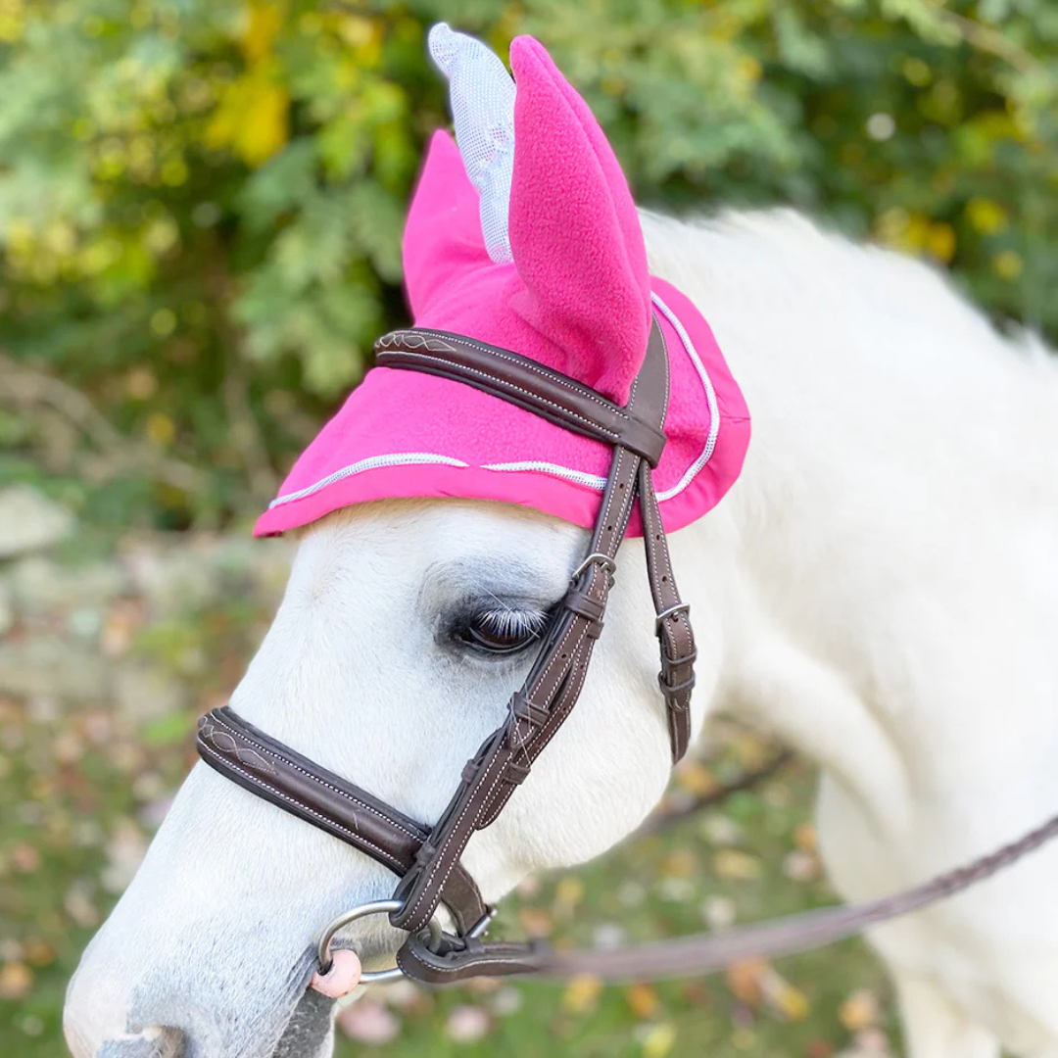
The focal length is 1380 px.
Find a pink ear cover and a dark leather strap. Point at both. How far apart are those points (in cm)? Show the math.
Pink ear cover: at (538, 320), depth ≈ 76.8 cm
Dark leather strap: at (546, 673), depth ≈ 76.4 cm
Gap across the image ≈ 19.6 cm
Depth gap = 76.8 - 76.4 = 0.4 cm
Straight-line distance = √(gap across the image² + depth gap²) = √(19.6² + 0.4²) = 19.6 cm
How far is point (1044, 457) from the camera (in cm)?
97.5
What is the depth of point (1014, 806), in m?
0.99
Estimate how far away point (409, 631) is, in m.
0.77
